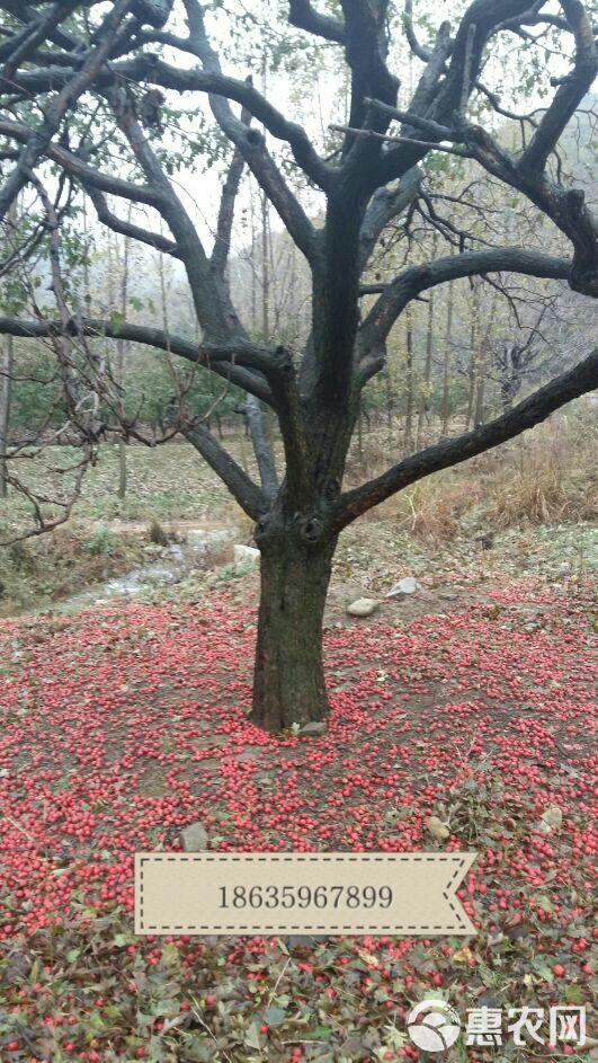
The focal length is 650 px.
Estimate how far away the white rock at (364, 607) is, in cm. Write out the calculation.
Endpoints: (347, 606), (377, 609)
Real span ~ 26.7 cm
Span in pixels = sqrt((377 - 347)**2 + (609 - 606)**2) = 30 px
Depth = focal length * real span / span in pixels = 650 * 26.7 / 30 = 578.5 cm
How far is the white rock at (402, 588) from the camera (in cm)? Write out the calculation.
Endpoints: (386, 592), (419, 587)
Real span ~ 32.2 cm
Span in pixels = sqrt((419 - 386)**2 + (592 - 587)**2) = 33 px
Depth = focal length * real span / span in pixels = 650 * 32.2 / 33 = 634.2 cm
